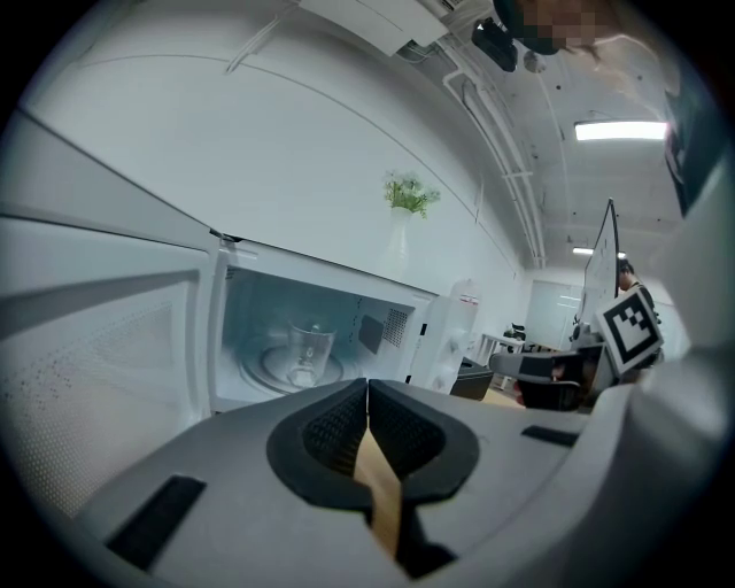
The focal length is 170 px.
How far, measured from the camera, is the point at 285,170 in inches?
29.24

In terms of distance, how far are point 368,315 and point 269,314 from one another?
0.26 metres

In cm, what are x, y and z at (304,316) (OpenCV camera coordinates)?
(-17.3, 6.3, 47.6)

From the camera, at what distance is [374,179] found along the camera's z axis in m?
1.04

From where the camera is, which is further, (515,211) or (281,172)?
(515,211)

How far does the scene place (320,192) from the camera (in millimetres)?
867

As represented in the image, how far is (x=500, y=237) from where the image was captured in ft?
7.91

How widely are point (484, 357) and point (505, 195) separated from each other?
2.79m

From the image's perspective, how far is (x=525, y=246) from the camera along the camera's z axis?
125.71 inches

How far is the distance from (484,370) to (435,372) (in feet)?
0.81

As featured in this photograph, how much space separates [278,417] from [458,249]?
2025mm

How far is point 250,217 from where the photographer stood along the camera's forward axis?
70.0cm

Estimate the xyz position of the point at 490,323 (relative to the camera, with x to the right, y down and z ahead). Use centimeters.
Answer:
(215.9, 50.2, 259.3)

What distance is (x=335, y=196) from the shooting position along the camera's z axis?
917mm

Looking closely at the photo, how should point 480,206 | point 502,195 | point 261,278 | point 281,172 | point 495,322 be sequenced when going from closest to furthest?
1. point 261,278
2. point 281,172
3. point 480,206
4. point 502,195
5. point 495,322

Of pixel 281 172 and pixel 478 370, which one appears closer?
pixel 478 370

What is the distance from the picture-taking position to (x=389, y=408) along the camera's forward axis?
0.08m
